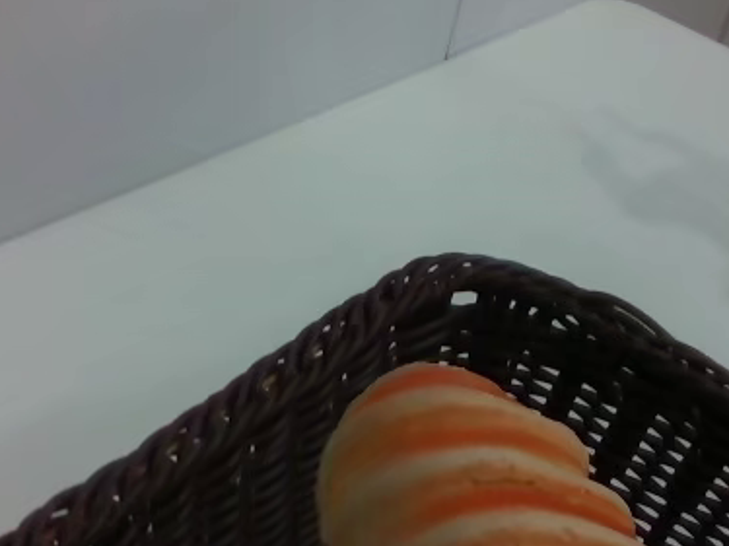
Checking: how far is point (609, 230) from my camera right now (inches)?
27.4 inches
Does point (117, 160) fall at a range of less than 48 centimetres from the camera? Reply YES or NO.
NO
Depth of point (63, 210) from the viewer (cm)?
60.0 centimetres
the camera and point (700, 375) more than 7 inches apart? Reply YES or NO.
YES
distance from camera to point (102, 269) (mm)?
581 millimetres
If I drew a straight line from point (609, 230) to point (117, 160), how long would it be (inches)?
11.2 inches
